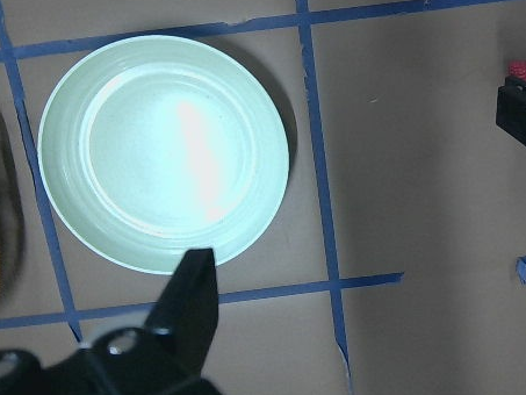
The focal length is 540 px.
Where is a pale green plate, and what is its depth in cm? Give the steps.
Location: (163, 149)
Endpoints: (41, 177), (283, 129)
Apparent size = √((283 − 41)² + (177 − 129)²) = 247 px
Actual size ≈ 19.8 cm
Distance from the camera = focal length × actual size ÷ apparent size = 540 × 19.8 ÷ 247 = 43.3 cm
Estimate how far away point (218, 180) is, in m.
0.457
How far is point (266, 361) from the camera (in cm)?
50.6
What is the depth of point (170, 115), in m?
0.444
